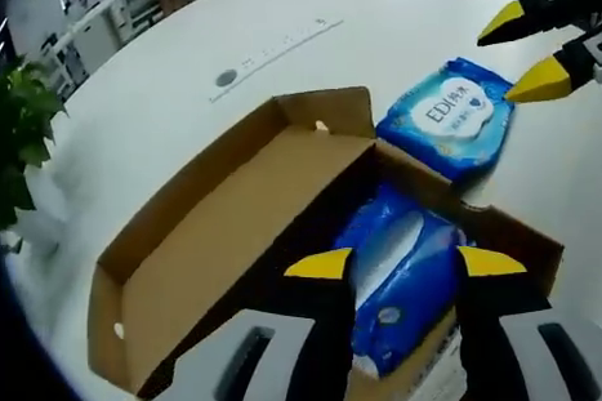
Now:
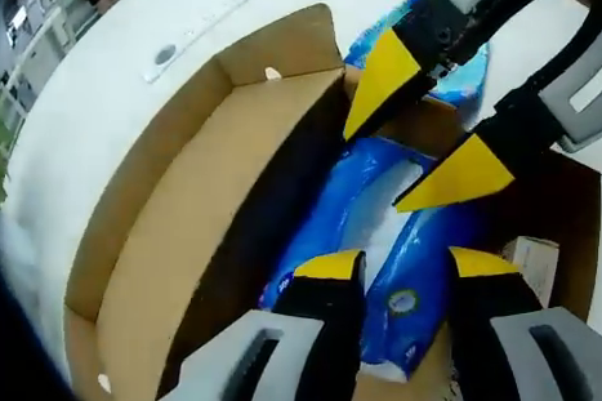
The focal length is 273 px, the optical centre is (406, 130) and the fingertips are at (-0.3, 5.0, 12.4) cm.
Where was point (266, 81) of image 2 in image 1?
[315, 130]
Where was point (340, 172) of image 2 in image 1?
[363, 214]
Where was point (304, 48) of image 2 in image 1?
[347, 116]
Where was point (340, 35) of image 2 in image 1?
[376, 111]
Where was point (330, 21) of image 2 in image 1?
[368, 101]
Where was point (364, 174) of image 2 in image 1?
[379, 219]
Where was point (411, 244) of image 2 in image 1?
[404, 274]
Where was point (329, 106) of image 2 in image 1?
[362, 166]
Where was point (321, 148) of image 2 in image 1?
[351, 195]
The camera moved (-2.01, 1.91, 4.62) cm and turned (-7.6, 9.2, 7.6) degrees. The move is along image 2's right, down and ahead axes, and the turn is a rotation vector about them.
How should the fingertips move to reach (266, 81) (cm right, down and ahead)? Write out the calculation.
In image 1: (315, 130)
Lens distortion: too large to triangulate
Depth ~ 18.3 cm
Right of the camera ~ -10.5 cm
Down from the camera ~ -3.6 cm
From the fingertips = (right, down, depth) - fingertips = (-10.5, -3.6, 18.3) - (-0.3, 5.0, 12.4) = (-10.2, -8.6, 5.9) cm
Between the fingers? no
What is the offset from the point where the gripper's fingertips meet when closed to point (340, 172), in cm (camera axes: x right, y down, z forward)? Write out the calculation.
In image 1: (363, 214)
Lens distortion: too large to triangulate
Depth ~ 14.0 cm
Right of the camera = (x - centre x) * depth / focal length = (340 - 406) * 14.0 / 273 = -3.4 cm
Down from the camera = (y - centre y) * depth / focal length = (172 - 130) * 14.0 / 273 = 2.2 cm
From the fingertips = (right, down, depth) - fingertips = (-3.4, 2.2, 14.0) - (-0.3, 5.0, 12.4) = (-3.1, -2.8, 1.6) cm
Between the fingers? no
